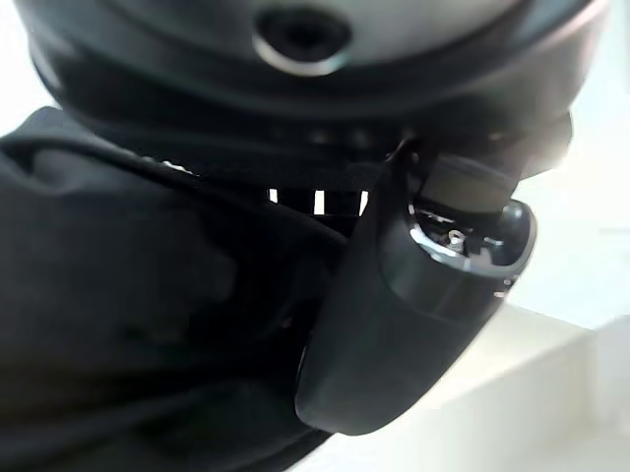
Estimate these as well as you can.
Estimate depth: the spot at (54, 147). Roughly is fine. 9 centimeters
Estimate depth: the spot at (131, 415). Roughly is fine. 9 centimeters
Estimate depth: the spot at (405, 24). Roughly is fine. 4 centimeters
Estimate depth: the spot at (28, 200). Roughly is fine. 8 centimeters
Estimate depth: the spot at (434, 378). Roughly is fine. 7 centimeters
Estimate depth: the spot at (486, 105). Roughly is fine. 5 centimeters
